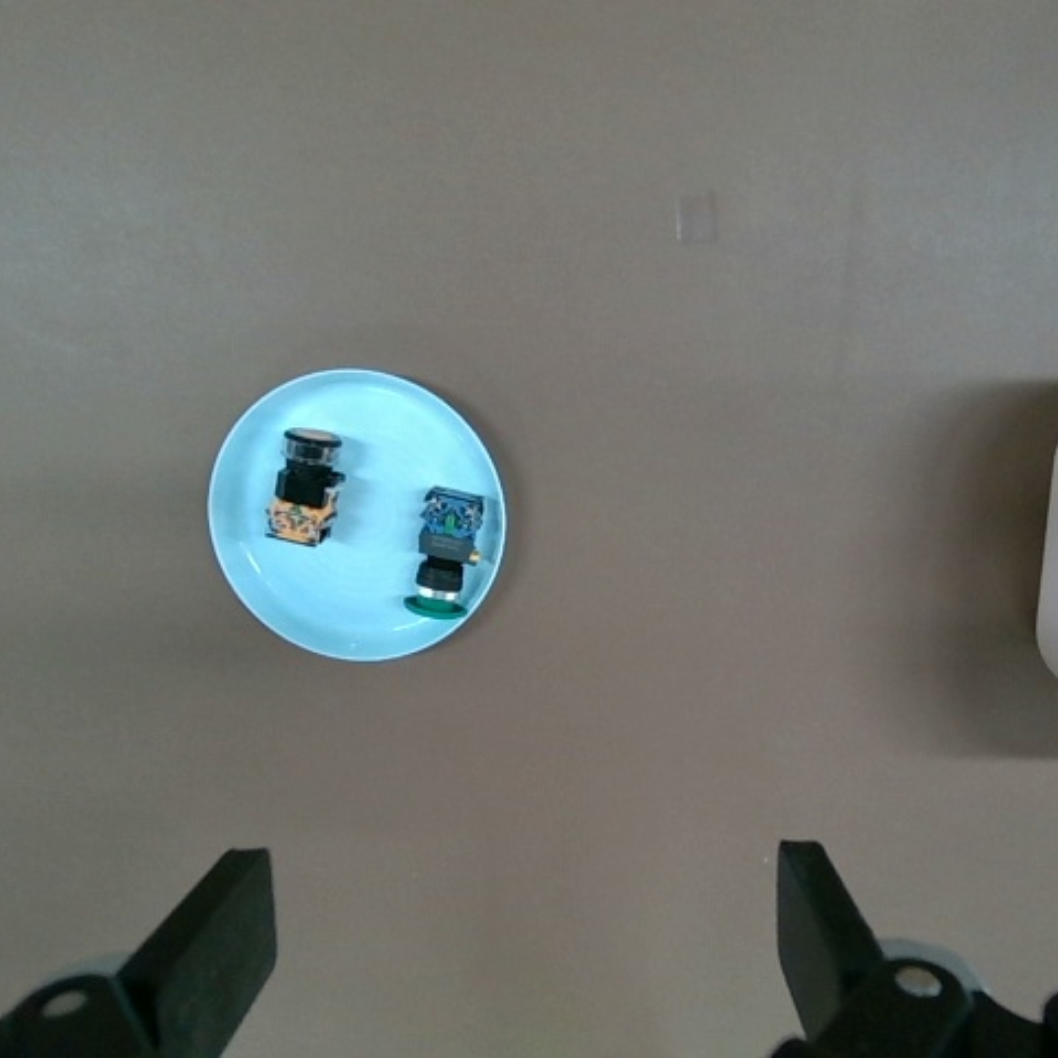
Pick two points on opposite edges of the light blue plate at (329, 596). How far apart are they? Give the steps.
Real size ≈ 18.4 cm
Edge pixels: (224, 448), (490, 581)
Size in pixels = √((490 − 224)² + (581 − 448)²) = 297 px
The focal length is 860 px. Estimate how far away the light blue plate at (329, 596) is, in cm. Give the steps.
Distance from the camera = focal length × real size / size in pixels = 860 × 18.4 / 297 = 53.3 cm
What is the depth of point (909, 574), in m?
0.555
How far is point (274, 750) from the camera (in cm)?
58.0
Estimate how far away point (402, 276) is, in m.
0.517
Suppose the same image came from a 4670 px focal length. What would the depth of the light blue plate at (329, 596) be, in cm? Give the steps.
Distance from the camera = focal length × real size / size in pixels = 4670 × 18.4 / 297 = 289.3 cm
